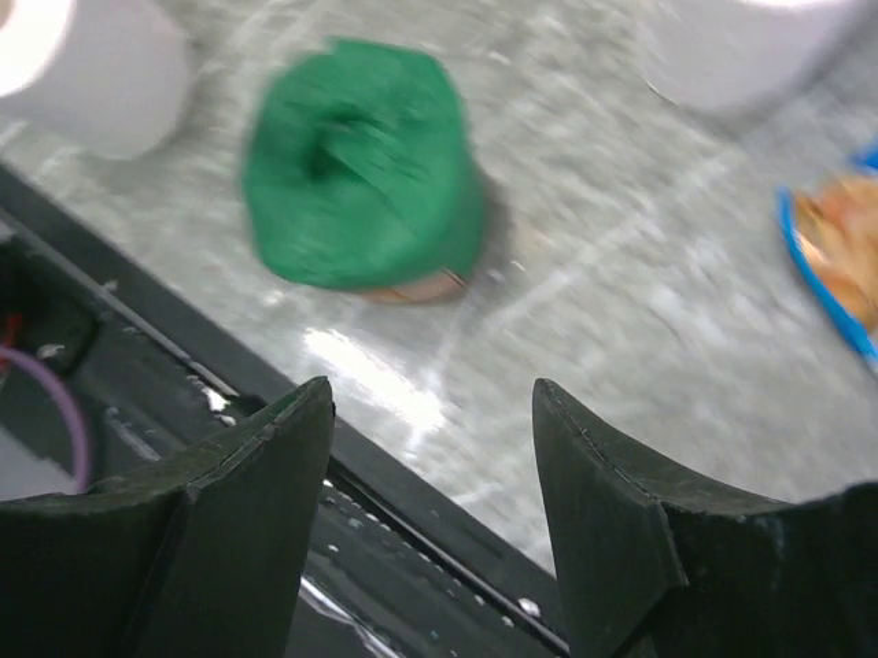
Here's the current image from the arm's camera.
If a banner gradually covered the image from the top down, which of the green roll at pixel (364, 192) or the white roll at pixel (96, 71) would be hidden first?
Answer:
the white roll
If your gaze crosses the photo side to side and lands on the white roll at pixel (96, 71) earlier than the green roll at pixel (364, 192), which edge is it heading toward, left or right?
Answer:
right
Which way does the white roll at pixel (96, 71) travel if it's shoved outward, away from the photo's middle, left or right?
Answer:
left
